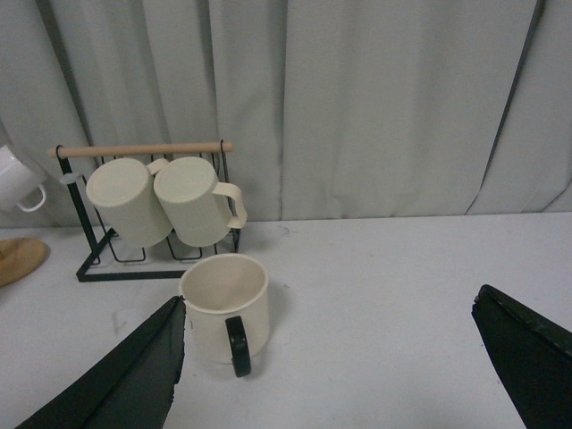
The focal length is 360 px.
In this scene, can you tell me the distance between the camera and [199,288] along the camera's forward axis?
0.404 m

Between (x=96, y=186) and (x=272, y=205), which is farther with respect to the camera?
(x=272, y=205)

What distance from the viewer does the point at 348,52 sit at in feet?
1.511

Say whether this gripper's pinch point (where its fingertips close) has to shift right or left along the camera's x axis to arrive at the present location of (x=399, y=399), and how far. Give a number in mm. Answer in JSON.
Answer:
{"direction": "right", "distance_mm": 103}

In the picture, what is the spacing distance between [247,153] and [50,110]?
0.923 ft

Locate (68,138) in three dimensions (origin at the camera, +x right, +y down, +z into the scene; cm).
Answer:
(-32.2, -11.8, 52.2)

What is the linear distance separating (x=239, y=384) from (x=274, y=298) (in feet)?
0.419

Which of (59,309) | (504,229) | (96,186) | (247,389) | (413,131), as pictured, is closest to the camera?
(247,389)

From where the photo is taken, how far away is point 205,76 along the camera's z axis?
1.549ft

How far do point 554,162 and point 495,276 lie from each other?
0.729 ft

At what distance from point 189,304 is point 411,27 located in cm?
42.6

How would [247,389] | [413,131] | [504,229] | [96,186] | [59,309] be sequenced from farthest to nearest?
1. [504,229]
2. [413,131]
3. [59,309]
4. [96,186]
5. [247,389]

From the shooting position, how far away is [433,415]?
0.332m

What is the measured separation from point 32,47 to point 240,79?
26.8cm

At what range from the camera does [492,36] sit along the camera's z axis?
0.448m

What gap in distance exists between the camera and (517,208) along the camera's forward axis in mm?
625

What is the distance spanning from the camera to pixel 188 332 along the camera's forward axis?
42.4 centimetres

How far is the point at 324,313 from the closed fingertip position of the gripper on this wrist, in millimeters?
361

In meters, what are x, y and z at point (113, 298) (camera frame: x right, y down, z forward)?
(-0.234, 0.107, 0.477)

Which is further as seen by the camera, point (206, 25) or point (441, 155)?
point (441, 155)

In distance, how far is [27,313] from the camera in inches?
18.01

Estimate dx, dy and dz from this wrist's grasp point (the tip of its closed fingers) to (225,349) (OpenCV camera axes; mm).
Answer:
(-70, 113, 266)

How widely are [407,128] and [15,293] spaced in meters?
0.605

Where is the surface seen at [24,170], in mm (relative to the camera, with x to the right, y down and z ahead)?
(-342, -64, 461)

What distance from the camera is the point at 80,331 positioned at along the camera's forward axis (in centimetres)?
43.0

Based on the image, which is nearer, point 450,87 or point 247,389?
point 247,389

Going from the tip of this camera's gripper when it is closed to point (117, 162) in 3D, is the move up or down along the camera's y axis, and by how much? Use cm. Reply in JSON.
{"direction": "up", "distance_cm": 9.2}
